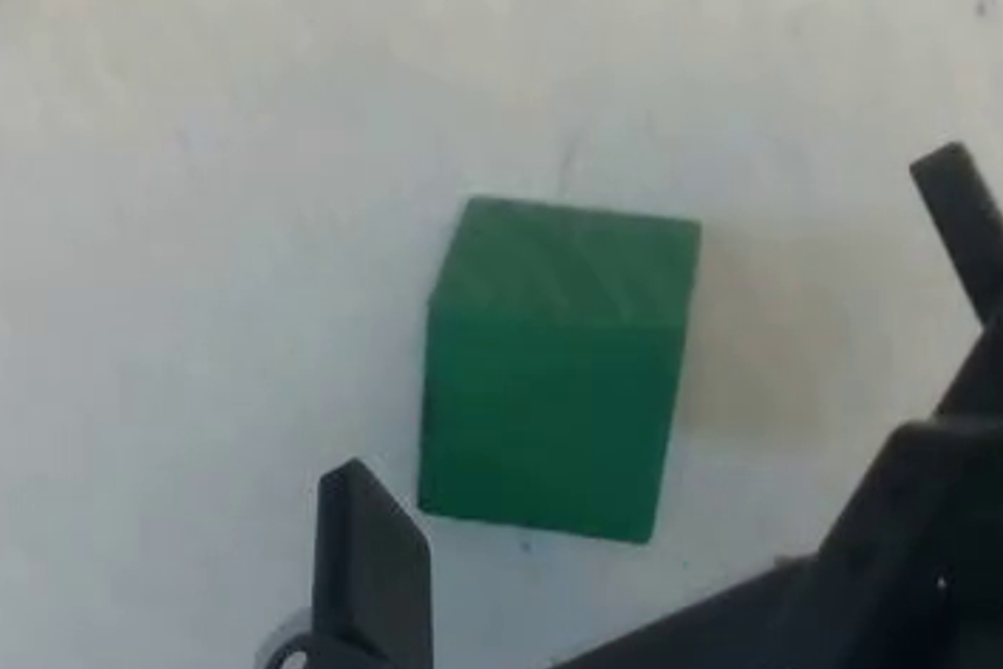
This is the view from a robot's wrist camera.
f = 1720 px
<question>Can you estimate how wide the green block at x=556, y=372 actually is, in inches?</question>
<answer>1.9 in</answer>
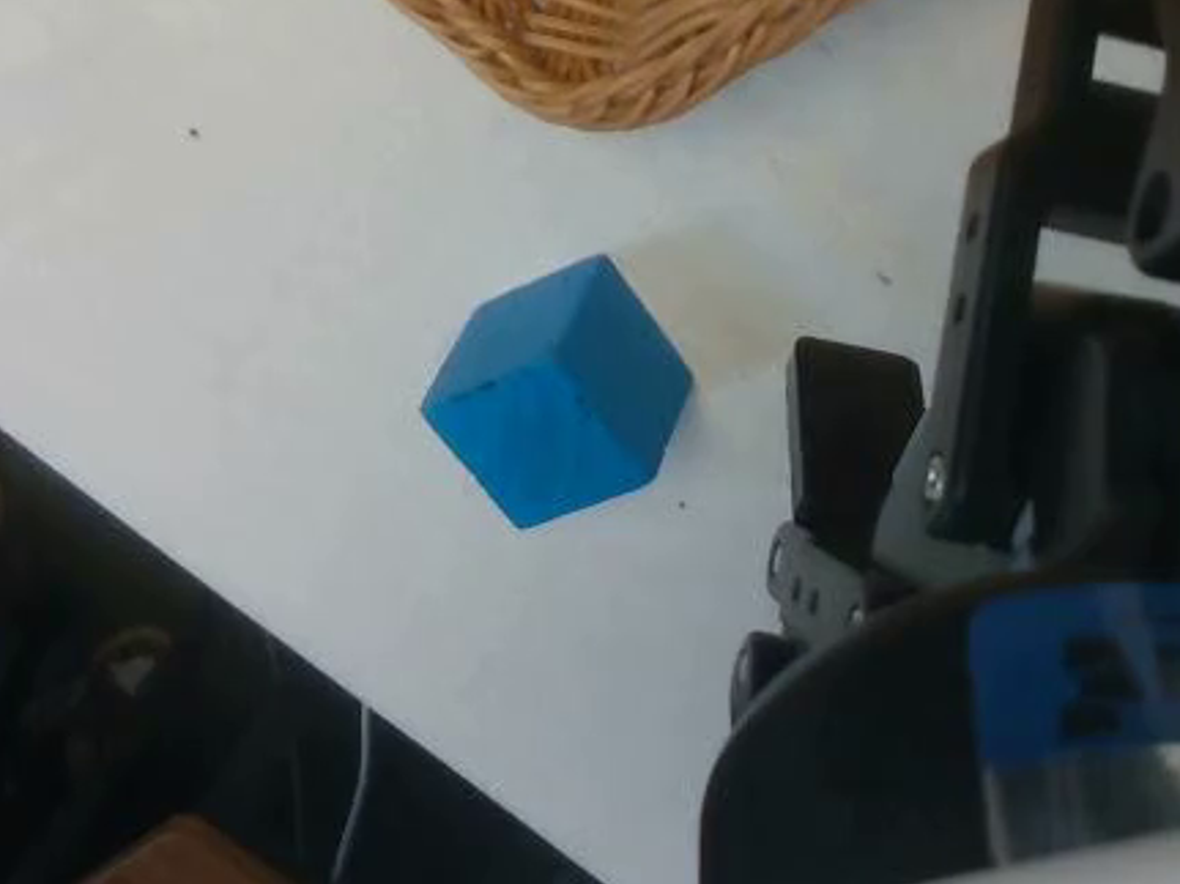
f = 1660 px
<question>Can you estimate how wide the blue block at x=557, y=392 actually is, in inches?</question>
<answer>2.7 in</answer>
